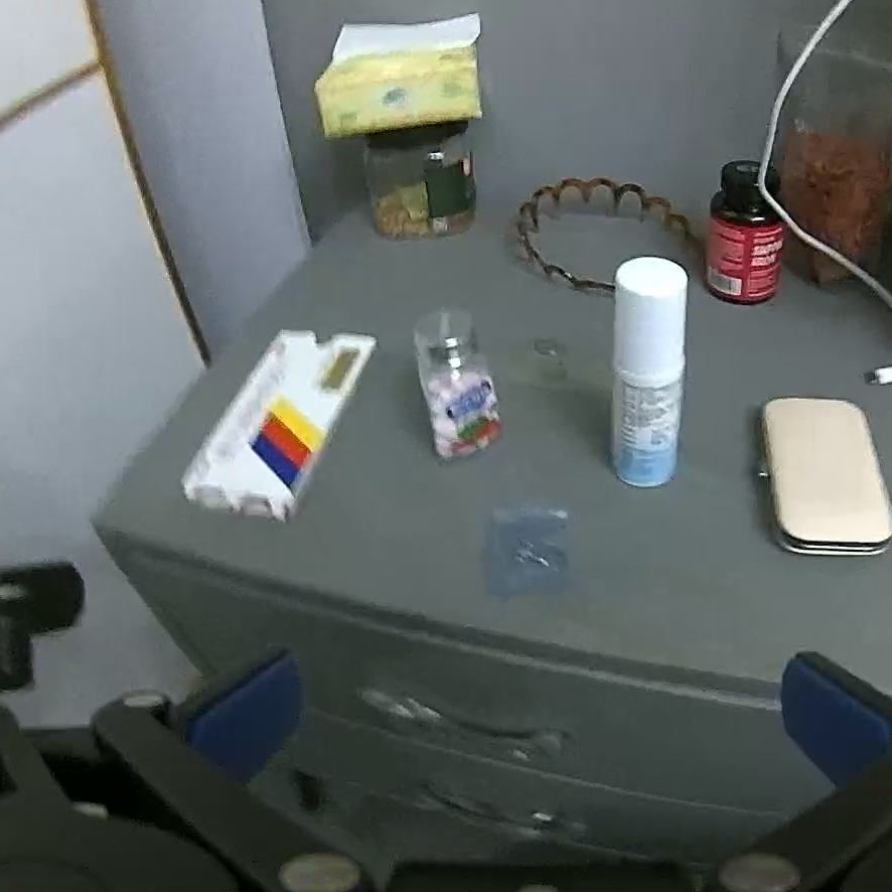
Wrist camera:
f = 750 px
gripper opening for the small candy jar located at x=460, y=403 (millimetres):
37
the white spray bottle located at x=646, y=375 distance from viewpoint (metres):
0.34
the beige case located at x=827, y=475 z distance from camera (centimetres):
37
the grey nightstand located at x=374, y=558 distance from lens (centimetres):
37
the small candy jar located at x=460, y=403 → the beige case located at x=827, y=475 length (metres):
0.19
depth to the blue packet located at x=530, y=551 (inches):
15
